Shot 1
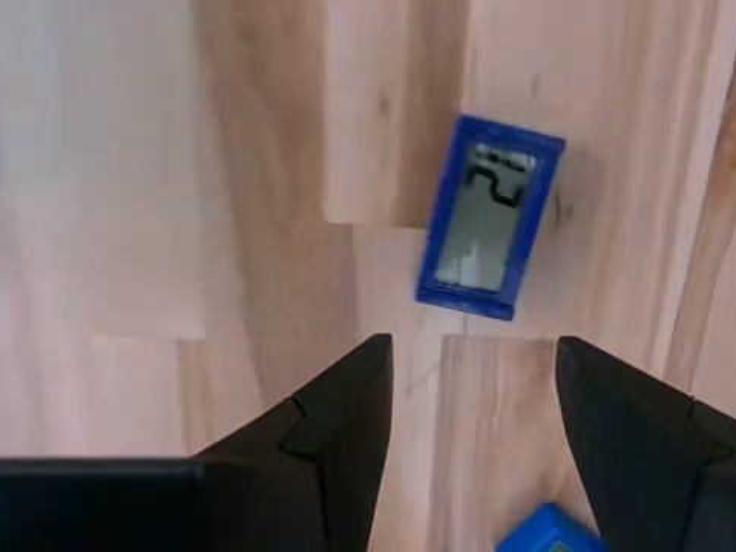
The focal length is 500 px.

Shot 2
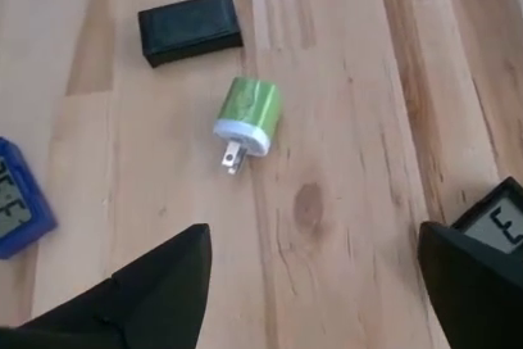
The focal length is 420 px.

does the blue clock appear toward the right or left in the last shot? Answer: left
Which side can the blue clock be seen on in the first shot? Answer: right
